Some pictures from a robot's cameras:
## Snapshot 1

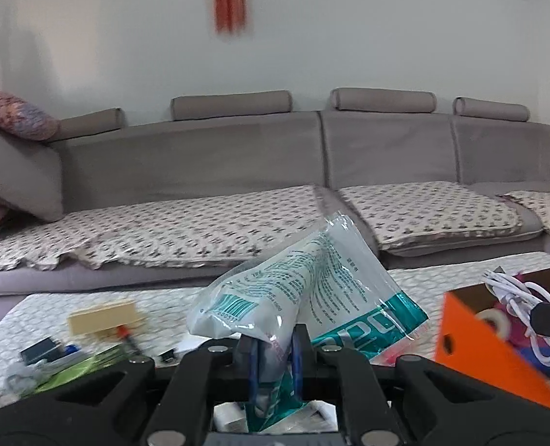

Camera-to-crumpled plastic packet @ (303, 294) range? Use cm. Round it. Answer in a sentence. The scene depth at the crumpled plastic packet @ (303, 294) is 13 centimeters.
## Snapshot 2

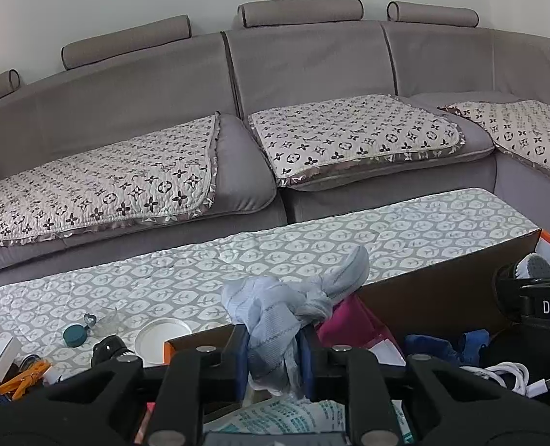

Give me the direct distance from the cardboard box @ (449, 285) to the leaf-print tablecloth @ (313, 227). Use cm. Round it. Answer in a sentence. The leaf-print tablecloth @ (313, 227) lies at a distance from the cardboard box @ (449, 285) of about 20 centimeters.
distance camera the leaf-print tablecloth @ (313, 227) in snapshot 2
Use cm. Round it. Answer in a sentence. The range from the camera to the leaf-print tablecloth @ (313, 227) in snapshot 2 is 37 centimeters.
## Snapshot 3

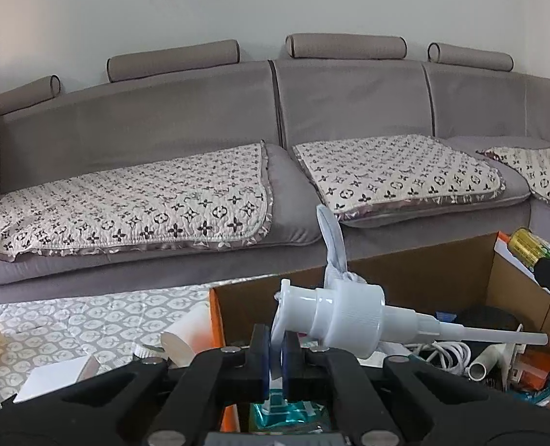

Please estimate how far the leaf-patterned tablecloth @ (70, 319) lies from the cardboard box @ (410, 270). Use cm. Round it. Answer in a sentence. The 3D distance between the leaf-patterned tablecloth @ (70, 319) and the cardboard box @ (410, 270) comes to 32 centimeters.
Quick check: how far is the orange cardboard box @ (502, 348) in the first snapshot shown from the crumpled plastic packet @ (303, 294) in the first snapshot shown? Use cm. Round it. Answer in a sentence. The distance from the orange cardboard box @ (502, 348) in the first snapshot shown to the crumpled plastic packet @ (303, 294) in the first snapshot shown is 16 centimeters.
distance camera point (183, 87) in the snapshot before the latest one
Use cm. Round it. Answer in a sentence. The scene depth at point (183, 87) in the snapshot before the latest one is 110 centimeters.
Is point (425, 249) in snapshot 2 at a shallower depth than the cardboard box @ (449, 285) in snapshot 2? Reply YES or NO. NO
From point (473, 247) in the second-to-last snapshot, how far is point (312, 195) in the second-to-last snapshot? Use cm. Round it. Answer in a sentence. A straight line from point (473, 247) in the second-to-last snapshot to point (312, 195) in the second-to-last snapshot would be 45 centimeters long.
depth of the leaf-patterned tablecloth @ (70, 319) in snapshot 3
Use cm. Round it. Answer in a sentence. Seen from the camera, the leaf-patterned tablecloth @ (70, 319) in snapshot 3 lies at a depth of 32 centimeters.
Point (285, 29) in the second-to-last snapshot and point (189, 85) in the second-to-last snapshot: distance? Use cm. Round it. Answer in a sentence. Measured in 3D, the distance from point (285, 29) in the second-to-last snapshot to point (189, 85) in the second-to-last snapshot is 37 centimeters.
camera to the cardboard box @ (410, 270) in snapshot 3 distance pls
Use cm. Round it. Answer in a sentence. From where the picture was taken, the cardboard box @ (410, 270) in snapshot 3 is about 25 centimeters away.
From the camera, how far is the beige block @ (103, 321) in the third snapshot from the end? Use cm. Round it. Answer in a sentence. The camera sees the beige block @ (103, 321) in the third snapshot from the end at a depth of 36 centimeters.
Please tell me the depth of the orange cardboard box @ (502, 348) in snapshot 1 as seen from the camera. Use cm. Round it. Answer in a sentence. The scene depth at the orange cardboard box @ (502, 348) in snapshot 1 is 19 centimeters.
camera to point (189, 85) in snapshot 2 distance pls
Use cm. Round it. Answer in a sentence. The camera is separated from point (189, 85) in snapshot 2 by 110 centimeters.
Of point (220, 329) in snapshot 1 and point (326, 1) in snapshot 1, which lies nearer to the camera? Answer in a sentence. Comparing point (220, 329) in snapshot 1 and point (326, 1) in snapshot 1, the smaller distance from the camera belongs to point (220, 329) in snapshot 1.
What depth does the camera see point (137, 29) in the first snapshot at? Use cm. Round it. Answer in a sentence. Relative to the camera, point (137, 29) in the first snapshot sits at a depth of 120 centimeters.
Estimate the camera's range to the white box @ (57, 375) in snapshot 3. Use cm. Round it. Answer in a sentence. Measured from the camera, the white box @ (57, 375) in snapshot 3 is 22 centimeters away.
